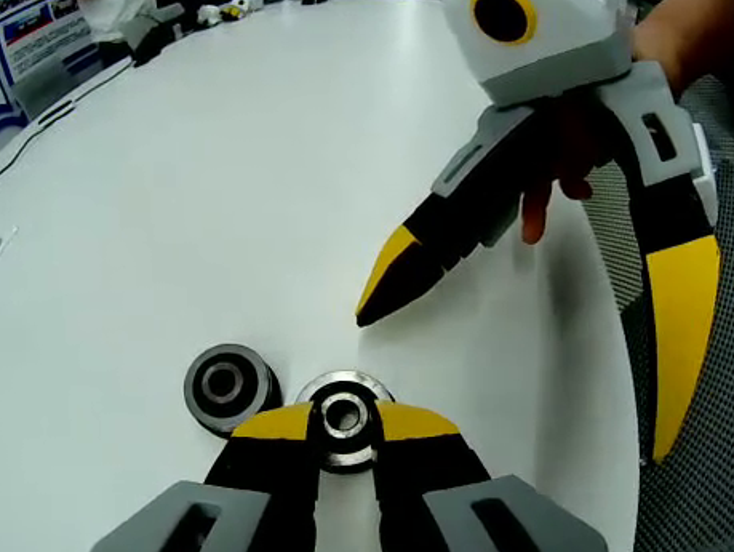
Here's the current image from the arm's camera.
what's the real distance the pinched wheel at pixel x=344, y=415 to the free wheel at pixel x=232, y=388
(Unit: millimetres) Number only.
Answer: 50
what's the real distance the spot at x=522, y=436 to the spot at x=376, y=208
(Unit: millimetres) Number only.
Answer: 168
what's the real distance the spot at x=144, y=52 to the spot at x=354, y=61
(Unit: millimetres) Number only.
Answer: 751
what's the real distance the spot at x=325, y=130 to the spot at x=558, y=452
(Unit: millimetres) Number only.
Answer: 311
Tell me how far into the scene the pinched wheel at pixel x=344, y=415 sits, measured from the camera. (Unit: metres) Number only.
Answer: 0.130
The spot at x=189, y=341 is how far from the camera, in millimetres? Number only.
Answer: 168
